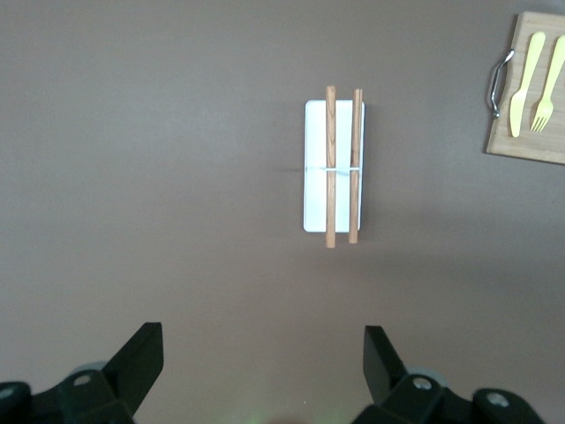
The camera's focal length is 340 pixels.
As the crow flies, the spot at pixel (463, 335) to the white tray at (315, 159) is 18.2 inches.
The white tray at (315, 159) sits 24.4 inches from the camera.
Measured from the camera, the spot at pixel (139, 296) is 27.4 inches away.
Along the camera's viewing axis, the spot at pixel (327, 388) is 28.0 inches out.
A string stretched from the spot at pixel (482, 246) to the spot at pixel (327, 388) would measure 16.7 inches.
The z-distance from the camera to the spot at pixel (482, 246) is 25.7 inches.
